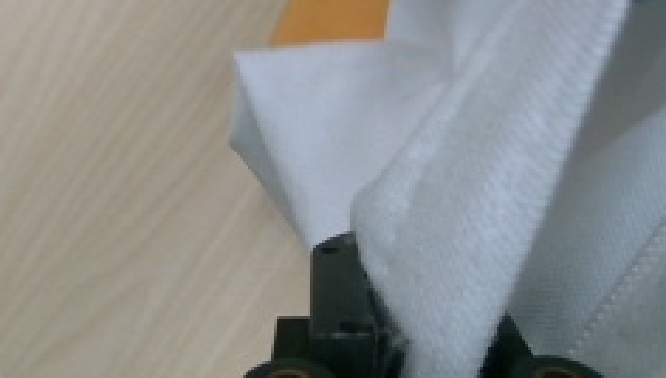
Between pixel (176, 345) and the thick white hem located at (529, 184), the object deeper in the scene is pixel (176, 345).
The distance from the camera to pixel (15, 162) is 12 inches.
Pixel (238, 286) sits 11 inches from the camera.
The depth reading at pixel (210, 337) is 11 inches.
